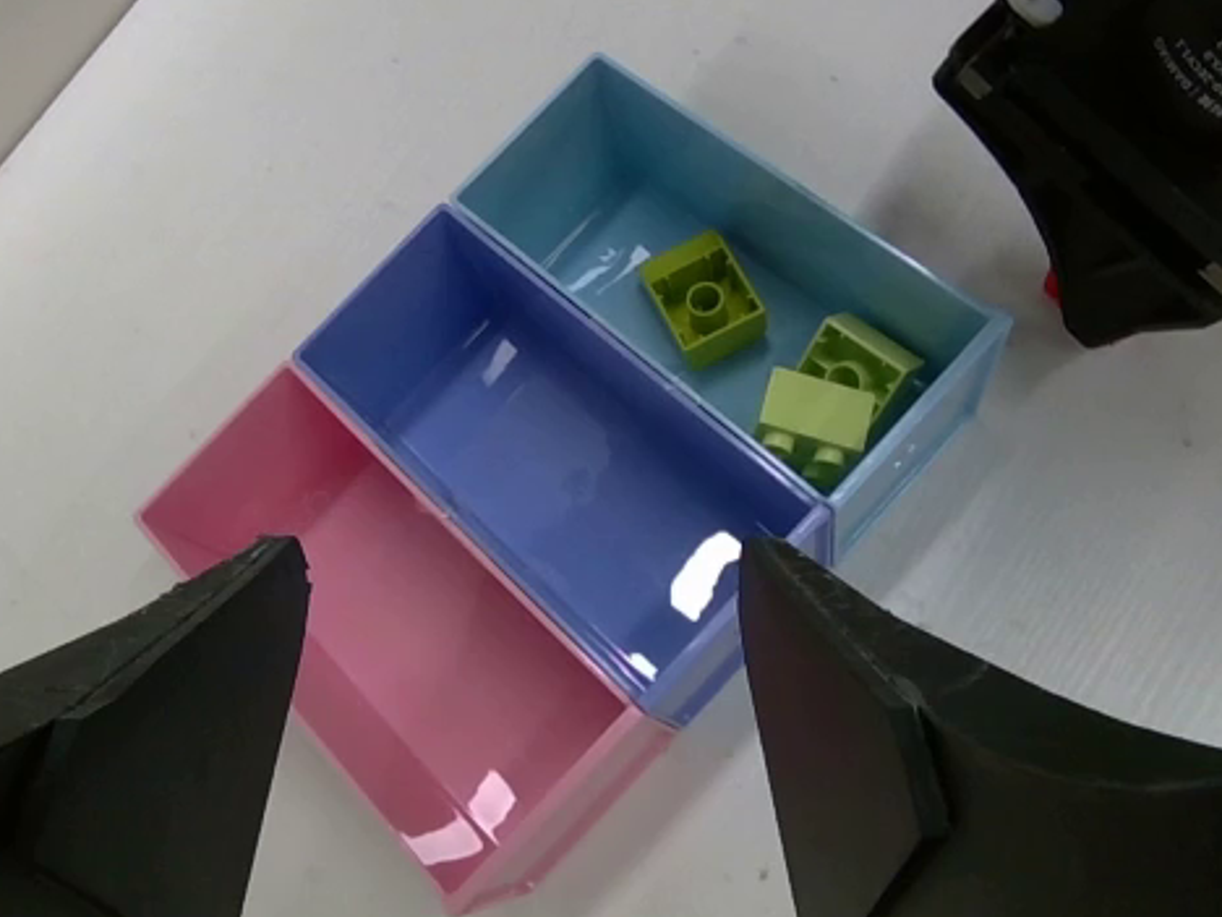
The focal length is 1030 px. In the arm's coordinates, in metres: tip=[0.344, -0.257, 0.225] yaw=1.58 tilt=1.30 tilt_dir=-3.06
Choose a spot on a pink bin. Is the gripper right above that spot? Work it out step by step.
Pink bin: pixel (468, 719)
Where the gripper would land: (673, 707)
Offset right in the picture ~ -0.081 m
Offset up in the picture ~ 0.008 m
Picture right, in the arm's axes = (cos(yaw), sin(yaw)) = (cos(1.58), sin(1.58)) = (-0.009, 1.000)
Picture up, in the arm's axes = (-sin(yaw), cos(yaw)) = (-1.000, -0.009)
Move = offset right * picture right + offset up * picture up = -0.081 * (-0.009, 1.000) + 0.008 * (-1.000, -0.009) = (-0.007, -0.081) m
Target = tip + move = (0.344, -0.257) + (-0.007, -0.081) = (0.337, -0.338) m
Distance to move = sqrt((-0.007)**2 + (-0.081)**2) = 0.081 m
Lined up (within 0.02 m)? 0.081 >= 0.02, so no
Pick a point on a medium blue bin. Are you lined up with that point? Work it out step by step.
Medium blue bin: pixel (594, 484)
Where the gripper would land: (673, 707)
Offset right in the picture ~ -0.034 m
Offset up in the picture ~ 0.088 m
Picture right, in the arm's axes = (cos(yaw), sin(yaw)) = (cos(1.58), sin(1.58)) = (-0.009, 1.000)
Picture up, in the arm's axes = (-sin(yaw), cos(yaw)) = (-1.000, -0.009)
Move = offset right * picture right + offset up * picture up = -0.034 * (-0.009, 1.000) + 0.088 * (-1.000, -0.009) = (-0.088, -0.035) m
Target = tip + move = (0.344, -0.257) + (-0.088, -0.035) = (0.256, -0.292) m
Distance to move = sqrt((-0.088)**2 + (-0.035)**2) = 0.095 m
Lined up (within 0.02 m)? 0.095 >= 0.02, so no
